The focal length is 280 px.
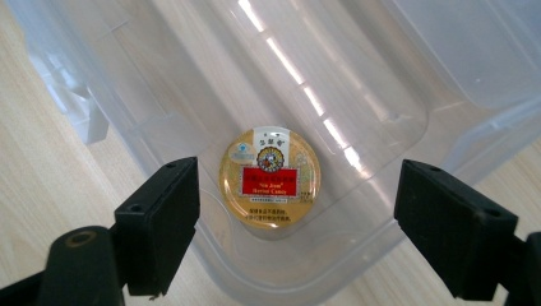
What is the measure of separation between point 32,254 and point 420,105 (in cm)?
32.0

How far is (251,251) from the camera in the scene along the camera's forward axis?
0.209 metres

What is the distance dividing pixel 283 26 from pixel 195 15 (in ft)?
0.239

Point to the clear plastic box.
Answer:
(394, 82)

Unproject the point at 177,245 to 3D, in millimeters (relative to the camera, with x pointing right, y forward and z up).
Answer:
(-26, 79, -26)

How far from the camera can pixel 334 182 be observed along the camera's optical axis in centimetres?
21.8

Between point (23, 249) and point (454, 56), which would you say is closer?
point (23, 249)

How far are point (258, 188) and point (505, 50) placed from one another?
0.245m

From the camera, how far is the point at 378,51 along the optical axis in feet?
0.759

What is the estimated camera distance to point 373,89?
0.227 meters

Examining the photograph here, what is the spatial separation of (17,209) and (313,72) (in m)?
0.248

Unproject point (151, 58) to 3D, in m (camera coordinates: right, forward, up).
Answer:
(-0.095, 0.221, 0.076)

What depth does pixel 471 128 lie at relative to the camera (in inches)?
9.00

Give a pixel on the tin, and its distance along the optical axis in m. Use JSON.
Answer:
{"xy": [269, 176], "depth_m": 0.189}

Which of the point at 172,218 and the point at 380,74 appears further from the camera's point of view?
the point at 380,74

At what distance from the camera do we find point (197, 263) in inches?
8.10

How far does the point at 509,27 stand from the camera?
24.1 centimetres

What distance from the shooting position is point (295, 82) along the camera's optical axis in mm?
225

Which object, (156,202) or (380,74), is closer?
(156,202)
